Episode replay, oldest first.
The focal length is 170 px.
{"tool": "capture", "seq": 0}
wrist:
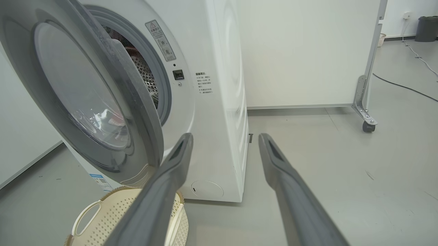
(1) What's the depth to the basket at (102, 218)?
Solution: About 19 inches
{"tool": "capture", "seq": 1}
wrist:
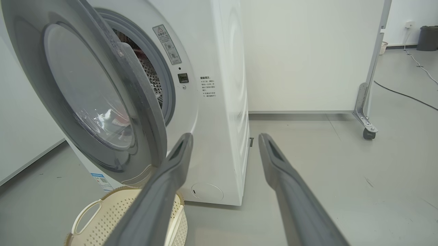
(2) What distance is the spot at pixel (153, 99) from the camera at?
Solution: About 9 inches
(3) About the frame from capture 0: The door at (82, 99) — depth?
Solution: About 19 inches
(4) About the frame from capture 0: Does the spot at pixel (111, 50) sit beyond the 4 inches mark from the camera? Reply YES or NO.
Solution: YES
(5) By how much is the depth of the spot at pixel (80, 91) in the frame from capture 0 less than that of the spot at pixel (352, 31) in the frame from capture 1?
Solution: 9 inches
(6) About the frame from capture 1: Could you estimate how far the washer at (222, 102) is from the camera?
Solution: About 14 inches
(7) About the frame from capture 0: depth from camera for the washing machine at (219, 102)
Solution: About 14 inches
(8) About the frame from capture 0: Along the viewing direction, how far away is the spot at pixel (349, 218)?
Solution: About 18 inches
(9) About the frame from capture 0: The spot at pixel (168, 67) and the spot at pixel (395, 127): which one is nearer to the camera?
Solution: The spot at pixel (168, 67)
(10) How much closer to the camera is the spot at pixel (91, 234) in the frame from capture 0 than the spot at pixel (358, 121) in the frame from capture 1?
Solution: 17 inches
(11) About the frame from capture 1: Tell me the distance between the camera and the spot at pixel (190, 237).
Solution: About 20 inches
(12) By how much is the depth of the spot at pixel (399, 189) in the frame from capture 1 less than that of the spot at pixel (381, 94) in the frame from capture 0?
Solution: 20 inches
